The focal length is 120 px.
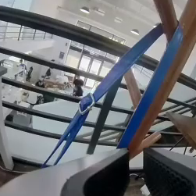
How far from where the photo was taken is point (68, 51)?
6724mm

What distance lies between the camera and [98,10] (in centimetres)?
524.9

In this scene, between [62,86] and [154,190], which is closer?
[154,190]

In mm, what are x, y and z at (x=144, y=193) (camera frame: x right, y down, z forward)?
(348, 873, 850)

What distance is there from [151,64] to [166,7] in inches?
25.96

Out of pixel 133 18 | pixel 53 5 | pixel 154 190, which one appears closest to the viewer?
pixel 154 190

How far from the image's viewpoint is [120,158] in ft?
0.29

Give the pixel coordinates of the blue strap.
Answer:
[155,81]

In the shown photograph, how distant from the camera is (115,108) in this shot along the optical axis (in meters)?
0.80

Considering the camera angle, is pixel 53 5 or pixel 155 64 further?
pixel 53 5

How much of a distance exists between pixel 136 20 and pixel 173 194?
23.511ft

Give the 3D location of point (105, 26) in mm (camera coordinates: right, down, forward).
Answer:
(197, -3906, 5876)

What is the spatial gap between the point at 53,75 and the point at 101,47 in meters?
7.12

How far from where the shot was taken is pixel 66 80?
277.59 inches

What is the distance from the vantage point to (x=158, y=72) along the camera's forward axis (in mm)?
97

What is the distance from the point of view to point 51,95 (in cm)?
74.6

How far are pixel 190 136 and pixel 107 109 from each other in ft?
1.71

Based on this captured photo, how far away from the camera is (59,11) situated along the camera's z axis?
17.679 ft
